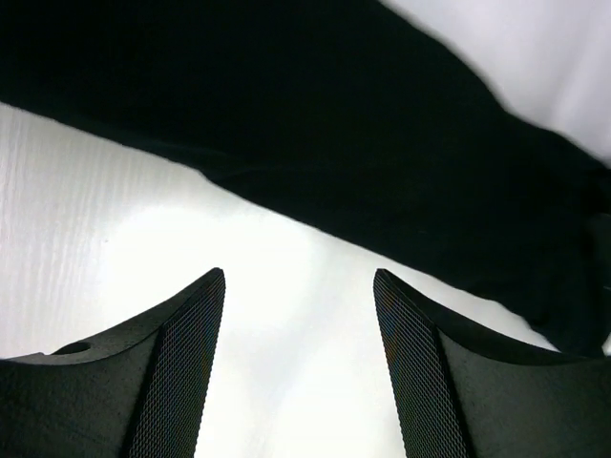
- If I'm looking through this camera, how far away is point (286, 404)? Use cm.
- ~31.3 centimeters.
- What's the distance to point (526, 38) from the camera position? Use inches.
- ~10.8 inches.
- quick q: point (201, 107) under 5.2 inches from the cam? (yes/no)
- No.
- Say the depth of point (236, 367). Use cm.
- ~27.8 centimeters.
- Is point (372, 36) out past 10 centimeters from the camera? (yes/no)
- Yes.
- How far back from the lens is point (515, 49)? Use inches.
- ~10.7 inches.
